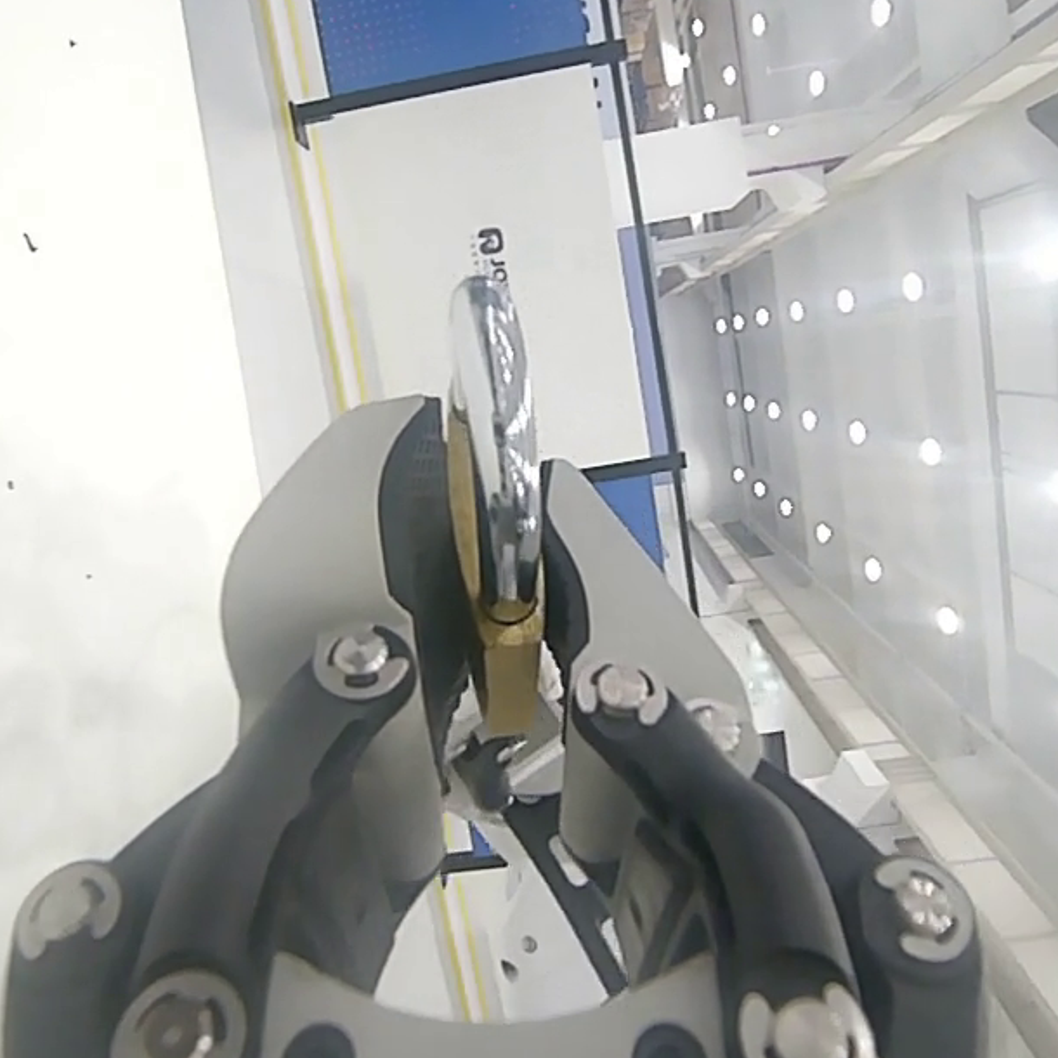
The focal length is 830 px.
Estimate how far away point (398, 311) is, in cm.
297.7
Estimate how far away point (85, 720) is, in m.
0.322
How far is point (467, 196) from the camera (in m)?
2.872
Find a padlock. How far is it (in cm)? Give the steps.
Position in the image: (509, 642)
Opposite edges: (475, 277), (518, 738)
Size in pixels = sqrt((518 - 475)^2 + (738 - 277)^2) = 463 px
Physical size ≈ 6.7 cm
Depth = focal length * physical size / size in pixels = 830 * 6.7 / 463 = 12.0 cm
